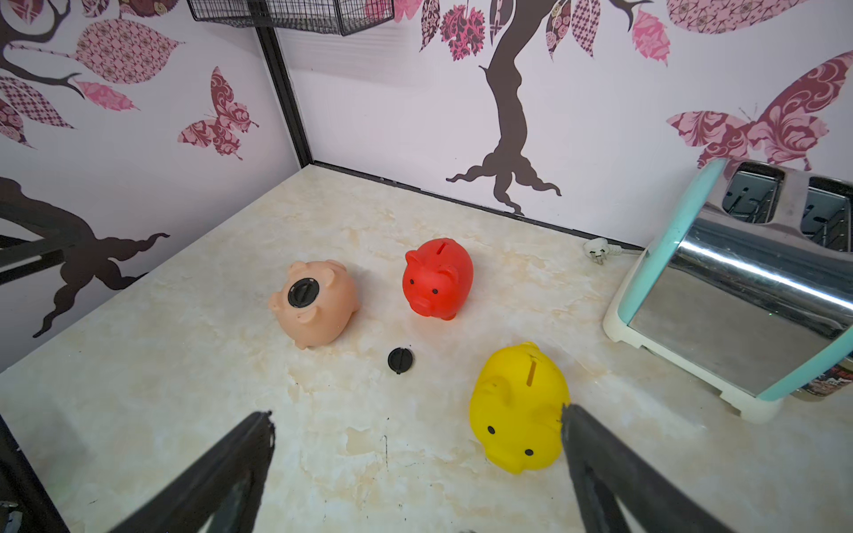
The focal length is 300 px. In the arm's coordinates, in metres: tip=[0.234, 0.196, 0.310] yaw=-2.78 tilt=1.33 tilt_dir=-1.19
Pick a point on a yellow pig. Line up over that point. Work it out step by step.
Yellow pig: at (519, 406)
Going straight down, the gripper lands: below the image
Gap right in the image ≈ 0.083 m
Gap up in the image ≈ 0.095 m
Image right, in the arm's axes = (cos(yaw), sin(yaw)) = (cos(-2.78), sin(-2.78)) = (-0.935, -0.354)
Image up, in the arm's axes = (-sin(yaw), cos(yaw)) = (0.354, -0.935)
Move = gap right × image right + gap up × image up = 0.083 × (-0.935, -0.354) + 0.095 × (0.354, -0.935) = (-0.044, -0.118) m
Goal = tip + move = (0.234, 0.196) + (-0.044, -0.118) = (0.190, 0.078) m
Distance to move = √((-0.044)² + (-0.118)²) = 0.126 m
Already lined up (within 0.02 m)? 0.126 ≥ 0.02, so no
